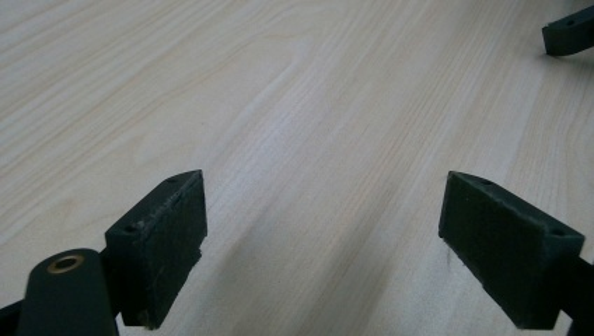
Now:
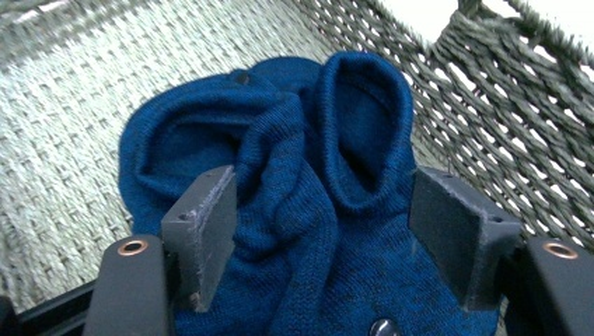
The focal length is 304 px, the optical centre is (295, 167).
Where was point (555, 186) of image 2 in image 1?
out of view
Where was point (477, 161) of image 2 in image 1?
out of view
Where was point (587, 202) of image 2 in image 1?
out of view
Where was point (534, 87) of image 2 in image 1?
out of view
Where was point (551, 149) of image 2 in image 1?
out of view
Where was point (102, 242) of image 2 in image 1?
out of view
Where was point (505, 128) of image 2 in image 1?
out of view
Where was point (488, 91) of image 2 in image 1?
out of view
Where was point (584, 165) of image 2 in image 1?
out of view
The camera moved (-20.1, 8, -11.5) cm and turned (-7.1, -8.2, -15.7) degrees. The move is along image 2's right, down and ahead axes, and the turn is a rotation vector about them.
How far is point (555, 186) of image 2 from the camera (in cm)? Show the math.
Same point in image 1: out of view, so can't triangulate
Depth by eye ≈ 15.0 cm
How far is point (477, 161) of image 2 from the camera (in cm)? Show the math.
Same point in image 1: out of view, so can't triangulate
Depth by eye ≈ 18.1 cm
